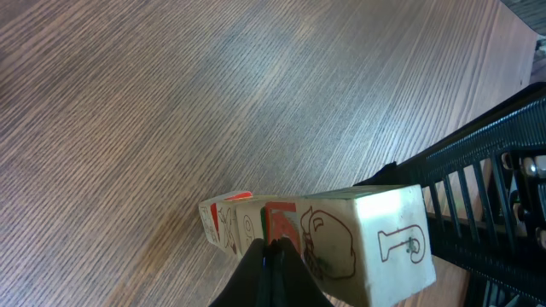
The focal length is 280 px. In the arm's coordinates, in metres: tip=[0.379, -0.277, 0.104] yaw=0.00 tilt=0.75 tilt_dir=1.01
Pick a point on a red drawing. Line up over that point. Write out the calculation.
Red drawing: pixel (328, 252)
Going straight down, the gripper lands at: (203, 225)
Error right in the picture ≈ 0.011 m
Error up in the picture ≈ 0.002 m
Picture right, in the arm's axes = (cos(yaw), sin(yaw)) = (cos(0.00), sin(0.00)) = (1.000, 0.000)
Picture up, in the arm's axes = (-sin(yaw), cos(yaw)) = (0.000, 1.000)
Move = error right × picture right + error up × picture up = 0.011 × (1.000, 0.000) + 0.002 × (0.000, 1.000) = (0.011, 0.002) m
Goal = tip + move = (0.379, -0.277) + (0.011, 0.002) = (0.390, -0.275) m
Distance to move = √(0.011² + 0.002²) = 0.011 m
Already lined up (within 0.02 m)? 0.011 < 0.02, so yes
